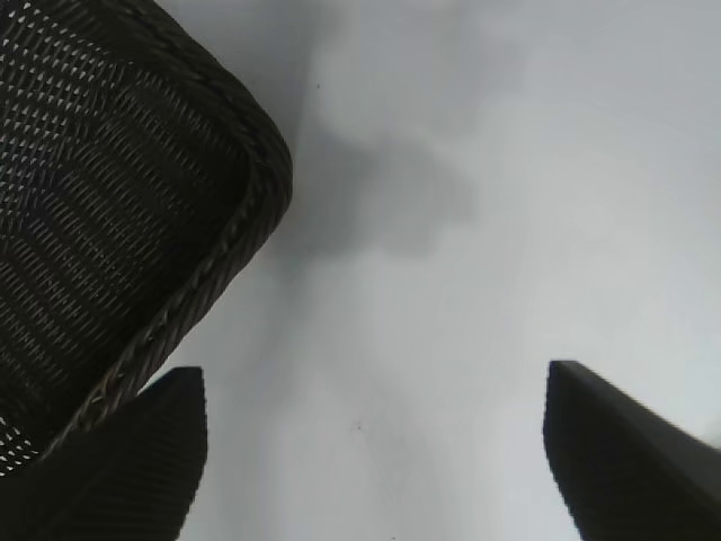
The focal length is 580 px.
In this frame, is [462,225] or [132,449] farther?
[462,225]

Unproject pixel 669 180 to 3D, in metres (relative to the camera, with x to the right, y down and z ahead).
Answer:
(0.159, -0.040, 0.304)

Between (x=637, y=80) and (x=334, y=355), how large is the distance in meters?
0.223

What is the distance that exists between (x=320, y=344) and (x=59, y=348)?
15.6 centimetres

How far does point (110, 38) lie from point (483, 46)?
22.0 cm

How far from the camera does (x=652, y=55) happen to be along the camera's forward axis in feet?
1.022

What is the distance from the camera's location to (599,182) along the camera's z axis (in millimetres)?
311

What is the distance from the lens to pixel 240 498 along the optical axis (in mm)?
336

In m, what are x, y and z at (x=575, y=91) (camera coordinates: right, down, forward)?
(0.115, -0.091, 0.318)

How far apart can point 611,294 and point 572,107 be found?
103mm

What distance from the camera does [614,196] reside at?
30.9 cm

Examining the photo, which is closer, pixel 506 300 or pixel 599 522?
pixel 599 522

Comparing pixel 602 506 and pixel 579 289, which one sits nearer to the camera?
pixel 602 506

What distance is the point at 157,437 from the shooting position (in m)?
0.096

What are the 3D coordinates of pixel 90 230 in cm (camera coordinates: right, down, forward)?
(-16.3, -1.6, 34.7)

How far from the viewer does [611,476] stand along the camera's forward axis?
9.4 centimetres

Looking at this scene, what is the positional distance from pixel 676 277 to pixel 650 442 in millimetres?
245

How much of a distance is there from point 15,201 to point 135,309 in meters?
0.103

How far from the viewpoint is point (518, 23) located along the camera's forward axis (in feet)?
1.073

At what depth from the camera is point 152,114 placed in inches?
13.60

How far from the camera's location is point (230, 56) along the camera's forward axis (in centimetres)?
36.0
